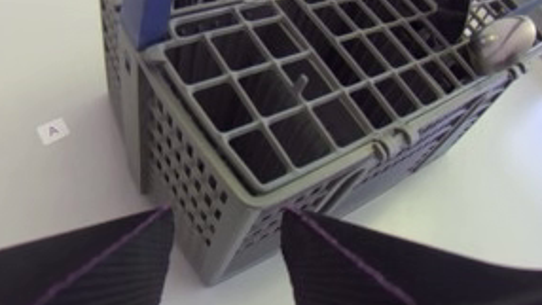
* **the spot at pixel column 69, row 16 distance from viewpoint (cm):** 28.9
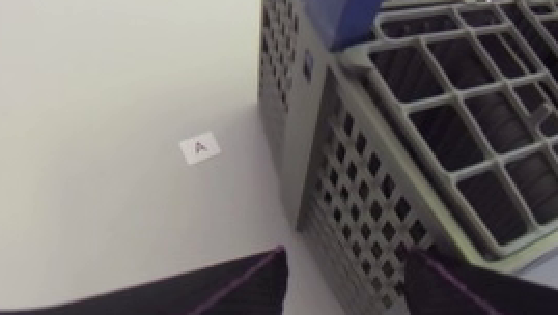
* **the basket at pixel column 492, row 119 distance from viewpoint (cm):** 11.5
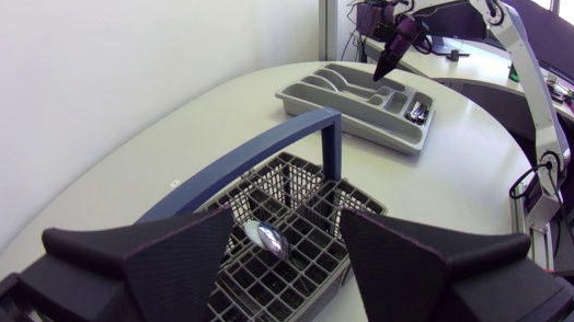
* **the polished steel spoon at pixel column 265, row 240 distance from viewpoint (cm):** 18.4
